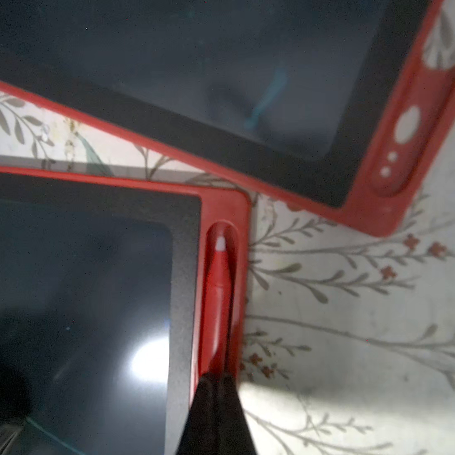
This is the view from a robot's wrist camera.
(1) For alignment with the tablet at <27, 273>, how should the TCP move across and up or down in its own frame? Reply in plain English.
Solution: Aligning the claw with the tablet at <27, 273> in the gripper frame takes 3.0 inches to the left and 0.9 inches up.
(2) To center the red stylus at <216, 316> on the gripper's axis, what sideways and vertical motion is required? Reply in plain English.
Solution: Shift 0.1 inches to the left and 0.9 inches up.
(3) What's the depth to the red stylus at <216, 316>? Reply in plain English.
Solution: Around 3.6 inches.
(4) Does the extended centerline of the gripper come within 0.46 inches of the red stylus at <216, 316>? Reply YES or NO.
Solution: NO
